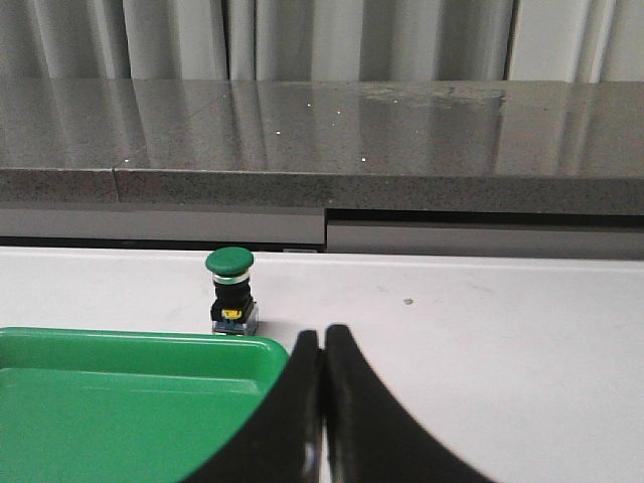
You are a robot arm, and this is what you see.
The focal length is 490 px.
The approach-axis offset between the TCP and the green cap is twenty-six centimetres.
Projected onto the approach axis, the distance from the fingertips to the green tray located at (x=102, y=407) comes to nineteen centimetres.
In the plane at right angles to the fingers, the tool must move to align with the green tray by sixteen centimetres to the left and seventeen centimetres down.
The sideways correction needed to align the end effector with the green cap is seven centimetres to the left.
